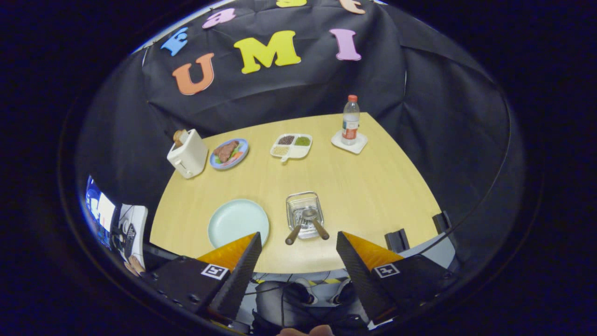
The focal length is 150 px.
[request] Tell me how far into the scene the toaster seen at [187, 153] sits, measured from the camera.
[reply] Close to 47.8 cm.
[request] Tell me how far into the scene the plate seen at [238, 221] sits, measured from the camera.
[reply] Close to 39.4 cm.
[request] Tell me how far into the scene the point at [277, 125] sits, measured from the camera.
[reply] Close to 77.5 cm.
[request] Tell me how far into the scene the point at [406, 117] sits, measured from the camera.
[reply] Close to 82.3 cm.
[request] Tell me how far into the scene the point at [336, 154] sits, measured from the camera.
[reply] Close to 55.5 cm.
